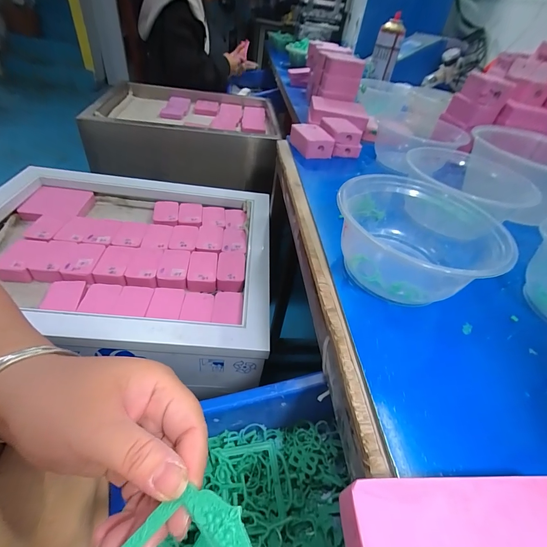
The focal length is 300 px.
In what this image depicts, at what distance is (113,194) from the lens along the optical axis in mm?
623

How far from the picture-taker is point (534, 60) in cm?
72.8

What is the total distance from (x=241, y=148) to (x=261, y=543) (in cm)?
77.1

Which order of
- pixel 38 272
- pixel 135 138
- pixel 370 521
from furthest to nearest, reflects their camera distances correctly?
1. pixel 135 138
2. pixel 38 272
3. pixel 370 521

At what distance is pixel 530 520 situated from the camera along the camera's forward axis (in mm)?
127

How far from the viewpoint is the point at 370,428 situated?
0.174 m

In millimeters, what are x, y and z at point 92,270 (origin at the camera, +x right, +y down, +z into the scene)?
(-276, -4, 451)

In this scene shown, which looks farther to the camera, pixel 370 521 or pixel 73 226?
pixel 73 226

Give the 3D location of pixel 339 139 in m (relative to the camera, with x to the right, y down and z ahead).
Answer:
(0.100, -0.203, 0.457)

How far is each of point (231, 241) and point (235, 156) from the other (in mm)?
350

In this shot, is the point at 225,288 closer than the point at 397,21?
Yes

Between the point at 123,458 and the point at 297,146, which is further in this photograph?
the point at 297,146

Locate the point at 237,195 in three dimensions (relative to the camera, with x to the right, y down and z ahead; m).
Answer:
(-0.080, -0.170, 0.650)

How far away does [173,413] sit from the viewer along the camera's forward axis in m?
0.153

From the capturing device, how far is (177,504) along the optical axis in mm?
127

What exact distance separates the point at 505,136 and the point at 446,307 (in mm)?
339

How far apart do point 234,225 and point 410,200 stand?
36.8 cm

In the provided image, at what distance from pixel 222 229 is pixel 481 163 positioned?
1.365ft

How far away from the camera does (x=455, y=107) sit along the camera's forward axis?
497 millimetres

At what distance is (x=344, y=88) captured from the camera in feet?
1.947

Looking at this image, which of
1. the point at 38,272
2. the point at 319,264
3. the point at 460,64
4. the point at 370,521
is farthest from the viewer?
the point at 460,64

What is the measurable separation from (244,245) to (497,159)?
0.383 m

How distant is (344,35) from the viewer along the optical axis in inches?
42.56
